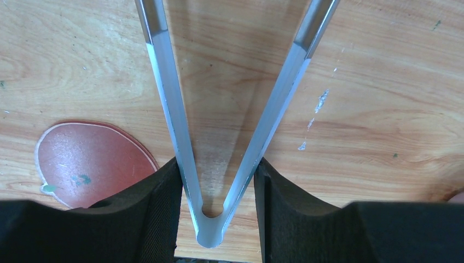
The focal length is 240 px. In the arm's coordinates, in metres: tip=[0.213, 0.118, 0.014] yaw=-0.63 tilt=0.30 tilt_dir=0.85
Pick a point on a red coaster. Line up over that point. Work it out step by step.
Red coaster: pixel (92, 161)
Where the gripper would land: (220, 157)
Offset right in the image: about -0.083 m
Offset up in the image: about -0.002 m
Image right, in the arm's axes = (cos(yaw), sin(yaw)) = (cos(-0.63), sin(-0.63)) = (0.808, -0.589)
Image up, in the arm's axes = (-sin(yaw), cos(yaw)) = (0.589, 0.808)
Move = offset right * image right + offset up * image up = -0.083 * (0.808, -0.589) + (-0.002) * (0.589, 0.808) = (-0.068, 0.047) m
Goal = tip + move = (0.213, 0.118) + (-0.068, 0.047) = (0.145, 0.165) m
Distance to move = sqrt((-0.068)^2 + 0.047^2) = 0.083 m
Lined up already (within 0.02 m)? 0.083 >= 0.02, so no
